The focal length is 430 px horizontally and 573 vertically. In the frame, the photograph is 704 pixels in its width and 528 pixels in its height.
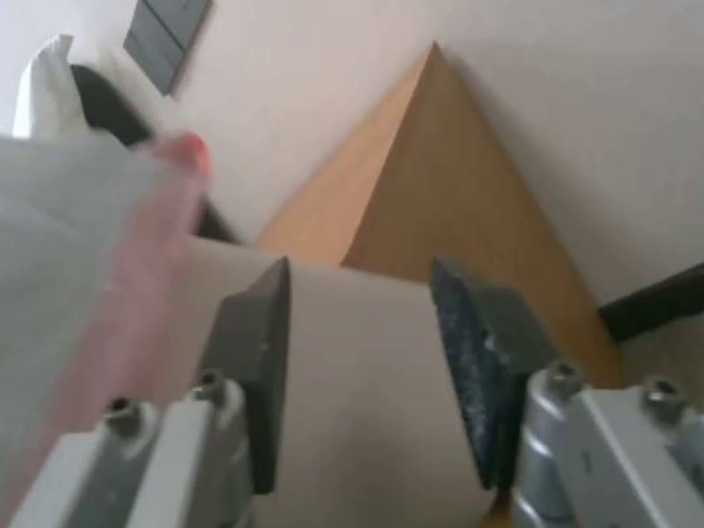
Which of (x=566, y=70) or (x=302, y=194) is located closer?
(x=566, y=70)

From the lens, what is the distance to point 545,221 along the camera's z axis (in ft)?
2.03

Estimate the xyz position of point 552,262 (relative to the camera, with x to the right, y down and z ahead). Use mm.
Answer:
(265, -1, 588)

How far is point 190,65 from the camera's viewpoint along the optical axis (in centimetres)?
67.2

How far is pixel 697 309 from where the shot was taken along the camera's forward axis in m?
0.61

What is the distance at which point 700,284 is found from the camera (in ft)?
1.96

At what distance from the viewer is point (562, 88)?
53.6 centimetres

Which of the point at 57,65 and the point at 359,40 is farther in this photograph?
the point at 57,65

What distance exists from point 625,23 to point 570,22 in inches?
2.07

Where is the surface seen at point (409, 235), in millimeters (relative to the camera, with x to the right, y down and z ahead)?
(50, -19, 379)

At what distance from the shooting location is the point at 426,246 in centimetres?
38.9

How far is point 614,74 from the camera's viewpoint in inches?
20.21

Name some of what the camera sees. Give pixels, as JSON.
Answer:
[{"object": "trash can", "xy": [360, 410]}]

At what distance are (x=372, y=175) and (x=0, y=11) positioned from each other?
29.95 inches

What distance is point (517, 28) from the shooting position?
0.51 m

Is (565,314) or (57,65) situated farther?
(57,65)

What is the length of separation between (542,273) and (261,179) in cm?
45.3

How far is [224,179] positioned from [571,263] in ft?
1.88
